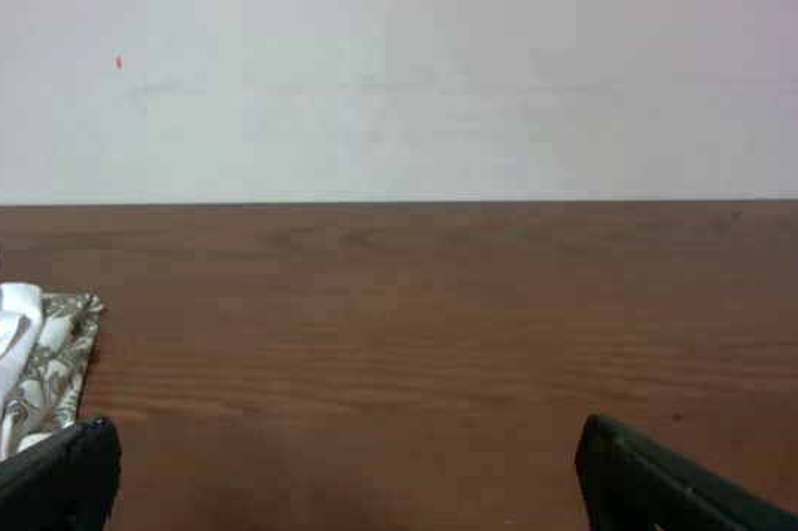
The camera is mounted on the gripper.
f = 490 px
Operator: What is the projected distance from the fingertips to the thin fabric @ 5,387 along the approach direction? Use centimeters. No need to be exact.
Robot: ~14 centimeters.
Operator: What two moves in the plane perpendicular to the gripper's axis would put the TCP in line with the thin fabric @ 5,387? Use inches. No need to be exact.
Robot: 7 inches to the left and 4 inches down.
